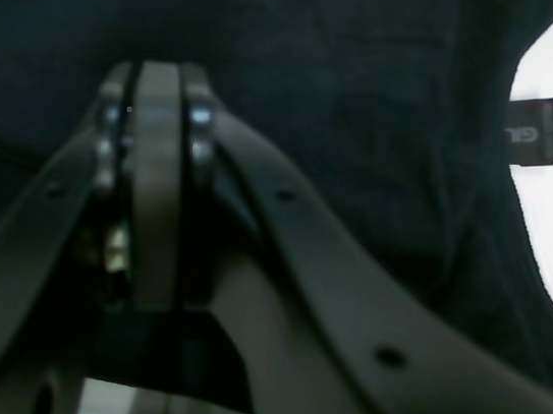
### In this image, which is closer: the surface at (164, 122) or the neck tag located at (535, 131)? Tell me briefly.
The surface at (164, 122) is the nearer one.

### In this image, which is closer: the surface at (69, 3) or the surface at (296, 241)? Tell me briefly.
The surface at (296, 241) is the nearer one.

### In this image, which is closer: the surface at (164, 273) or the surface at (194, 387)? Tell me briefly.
The surface at (164, 273) is the nearer one.

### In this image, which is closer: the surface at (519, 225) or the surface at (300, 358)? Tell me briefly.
The surface at (300, 358) is the nearer one.

